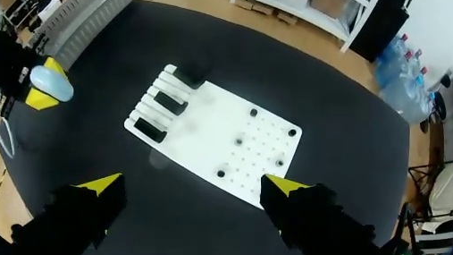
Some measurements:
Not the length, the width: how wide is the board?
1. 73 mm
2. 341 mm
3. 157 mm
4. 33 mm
3.
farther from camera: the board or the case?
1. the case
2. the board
2.
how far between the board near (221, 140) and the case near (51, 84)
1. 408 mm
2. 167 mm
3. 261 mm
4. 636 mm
3.
